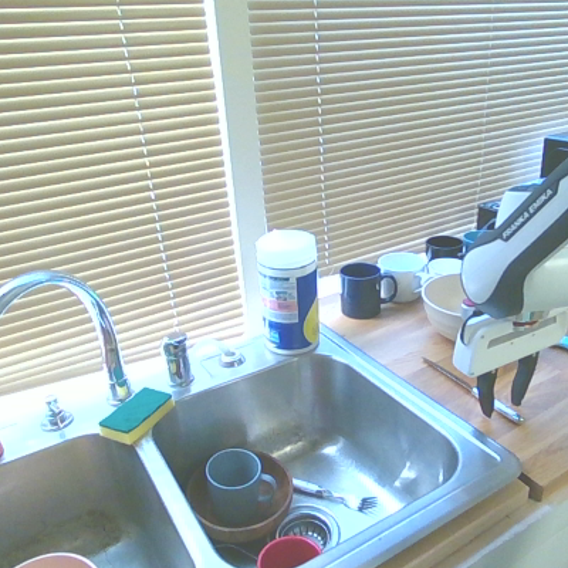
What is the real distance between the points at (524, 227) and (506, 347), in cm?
26.7
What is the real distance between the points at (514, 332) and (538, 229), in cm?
27.3
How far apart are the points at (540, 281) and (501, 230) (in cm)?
7.3
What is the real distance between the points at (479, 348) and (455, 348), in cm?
3.4
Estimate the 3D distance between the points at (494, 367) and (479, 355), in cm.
4.5
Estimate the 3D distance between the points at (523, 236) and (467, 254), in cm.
9.3
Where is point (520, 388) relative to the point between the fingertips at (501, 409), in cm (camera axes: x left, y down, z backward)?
-2.7, -3.3, 0.3
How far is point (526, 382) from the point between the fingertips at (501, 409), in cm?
5.6
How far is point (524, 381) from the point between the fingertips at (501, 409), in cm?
5.6
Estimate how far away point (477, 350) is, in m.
0.76
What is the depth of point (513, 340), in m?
0.79
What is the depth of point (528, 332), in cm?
80.1
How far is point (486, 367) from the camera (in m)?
0.78
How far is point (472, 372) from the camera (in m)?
0.77
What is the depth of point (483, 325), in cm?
75.3
